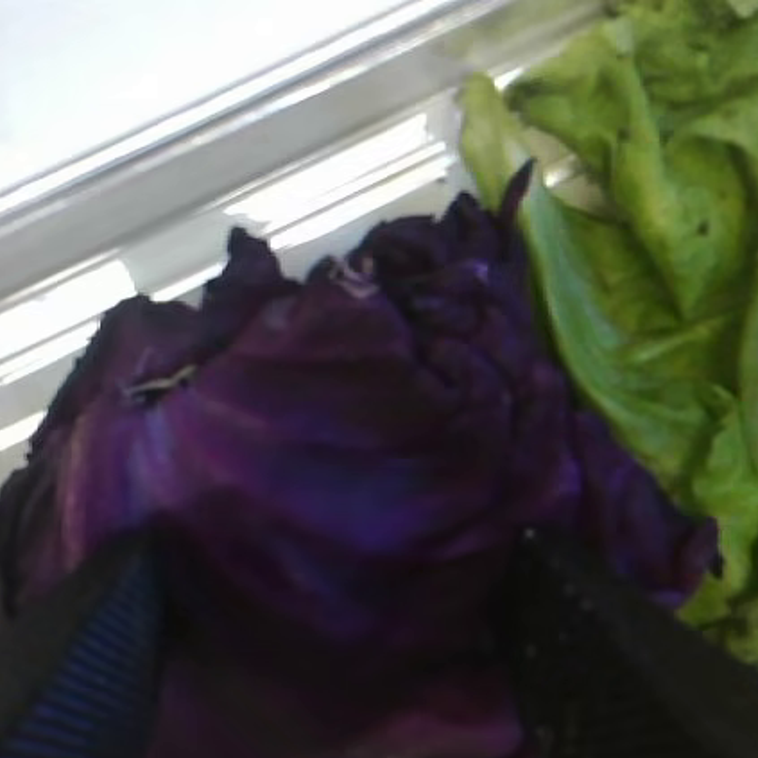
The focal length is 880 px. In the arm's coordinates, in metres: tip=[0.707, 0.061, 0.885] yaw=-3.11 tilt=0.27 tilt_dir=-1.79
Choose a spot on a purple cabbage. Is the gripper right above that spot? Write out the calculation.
Purple cabbage: pixel (339, 439)
Going straight down, the gripper lands at: (339, 591)
Error right in the picture ≈ 0.000 m
Error up in the picture ≈ 0.022 m
Picture right, in the arm's axes = (cos(yaw), sin(yaw)) = (cos(-3.11), sin(-3.11)) = (-1.000, -0.032)
Picture up, in the arm's axes = (-sin(yaw), cos(yaw)) = (0.032, -1.000)
Move = error right * picture right + error up * picture up = 0.000 * (-1.000, -0.032) + 0.022 * (0.032, -1.000) = (0.001, -0.022) m
Goal = tip + move = (0.707, 0.061) + (0.001, -0.022) = (0.708, 0.039) m
Length of the move = sqrt(0.001^2 + (-0.022)^2) = 0.022 m
Lined up (within 0.02 m)? 0.022 >= 0.02, so no
